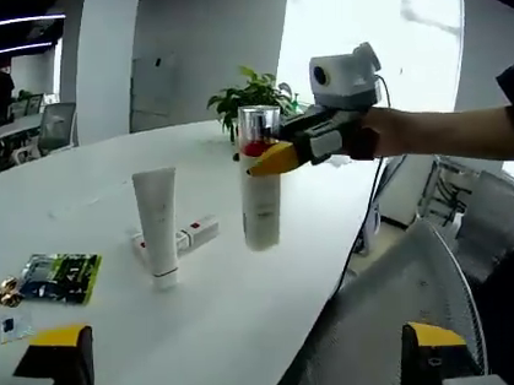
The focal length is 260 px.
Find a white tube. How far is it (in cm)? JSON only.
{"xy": [156, 224], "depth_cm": 31.1}
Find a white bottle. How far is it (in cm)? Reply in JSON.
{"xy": [260, 206], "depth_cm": 27.7}
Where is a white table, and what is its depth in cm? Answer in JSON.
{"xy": [209, 347], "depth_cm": 29.0}
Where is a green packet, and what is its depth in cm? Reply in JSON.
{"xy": [61, 276], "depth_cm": 33.7}
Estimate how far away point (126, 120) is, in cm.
281.2
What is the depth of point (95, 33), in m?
1.935
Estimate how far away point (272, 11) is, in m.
2.134
